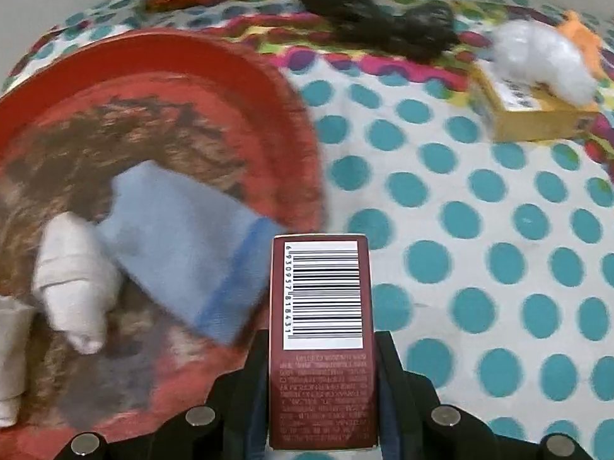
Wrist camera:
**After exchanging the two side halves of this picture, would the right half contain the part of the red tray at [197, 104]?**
yes

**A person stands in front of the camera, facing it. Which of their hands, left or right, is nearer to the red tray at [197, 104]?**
right

